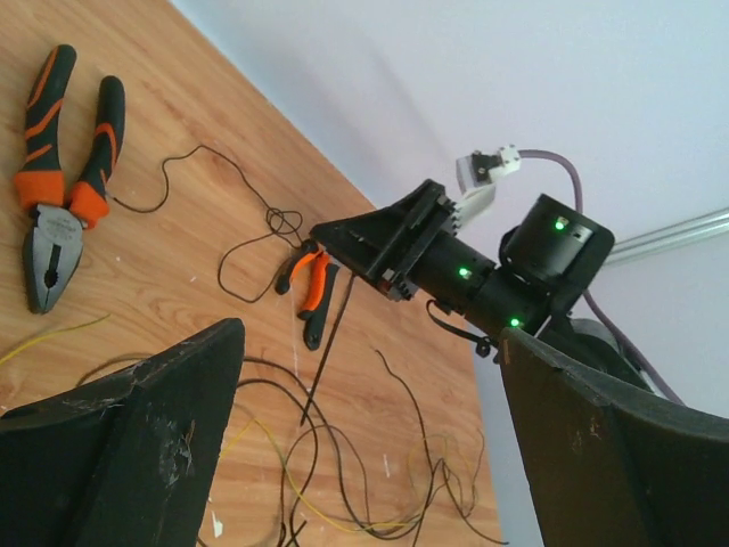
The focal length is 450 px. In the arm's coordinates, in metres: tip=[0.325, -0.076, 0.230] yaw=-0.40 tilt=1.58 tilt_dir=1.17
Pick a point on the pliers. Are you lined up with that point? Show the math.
Pliers: at (54, 244)
Going straight down, the gripper lands at: (50, 450)
Gap right in the picture ≈ -0.058 m
Gap up in the picture ≈ 0.104 m
Picture right, in the arm's axes = (cos(yaw), sin(yaw)) = (cos(-0.40), sin(-0.40)) = (0.921, -0.389)
Picture up, in the arm's axes = (-sin(yaw), cos(yaw)) = (0.389, 0.921)
Move = gap right × picture right + gap up × picture up = -0.058 × (0.921, -0.389) + 0.104 × (0.389, 0.921) = (-0.013, 0.118) m
Target = tip + move = (0.325, -0.076) + (-0.013, 0.118) = (0.312, 0.042) m
Length of the move = √((-0.013)² + 0.118²) = 0.119 m
Lined up (within 0.02 m)? 0.119 ≥ 0.02, so no
